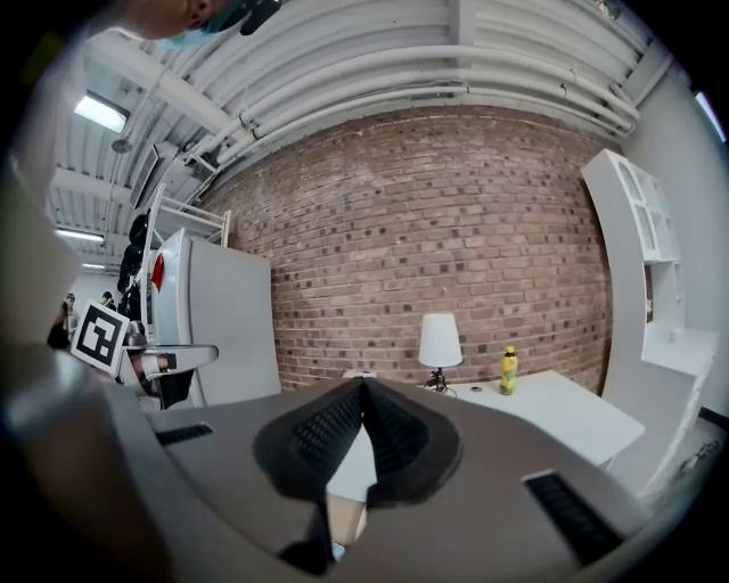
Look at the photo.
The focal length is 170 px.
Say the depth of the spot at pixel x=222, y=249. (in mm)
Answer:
About 650 millimeters from the camera.
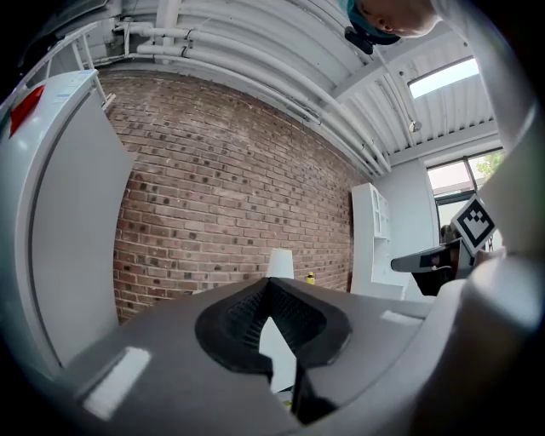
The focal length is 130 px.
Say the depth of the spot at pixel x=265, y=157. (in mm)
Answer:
About 995 millimeters from the camera.
